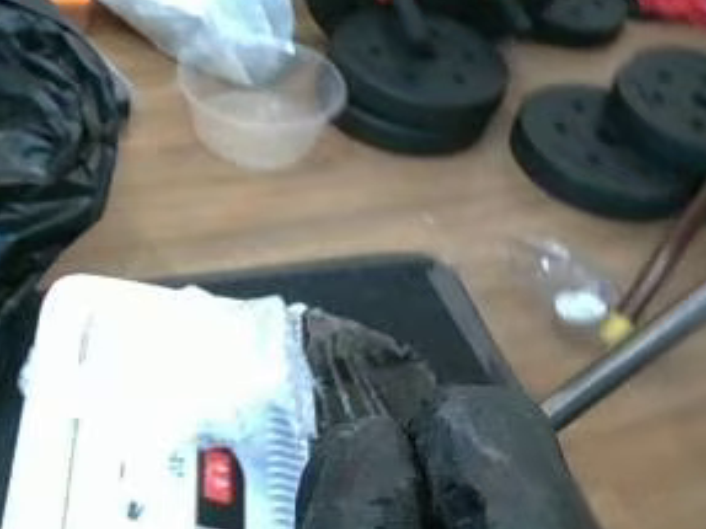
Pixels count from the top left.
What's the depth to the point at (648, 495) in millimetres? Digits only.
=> 812
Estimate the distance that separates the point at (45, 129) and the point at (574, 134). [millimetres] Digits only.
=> 623
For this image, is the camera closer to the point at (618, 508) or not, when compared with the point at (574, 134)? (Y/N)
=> Y
